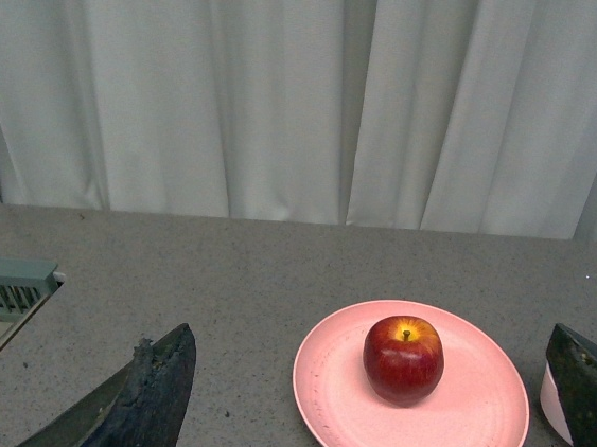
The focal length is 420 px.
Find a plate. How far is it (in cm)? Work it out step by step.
Position in the image: (448, 444)
Opposite edges: (296, 358), (524, 435)
Span in the image = √((524 - 296)² + (435 - 358)²) = 241 px
Actual span ≈ 22.1 cm
Distance = focal length · actual span / span in the image = 420 · 22.1 / 241 = 38.5 cm
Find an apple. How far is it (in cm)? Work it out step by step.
Position in the image: (403, 357)
Opposite edges: (403, 316), (403, 405)
Span in the image = 405 - 316 = 89 px
Actual span ≈ 8.3 cm
Distance = focal length · actual span / span in the image = 420 · 8.3 / 89 = 39.2 cm
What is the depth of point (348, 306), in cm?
49.4
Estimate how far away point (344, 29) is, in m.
0.571
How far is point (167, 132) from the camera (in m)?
0.646
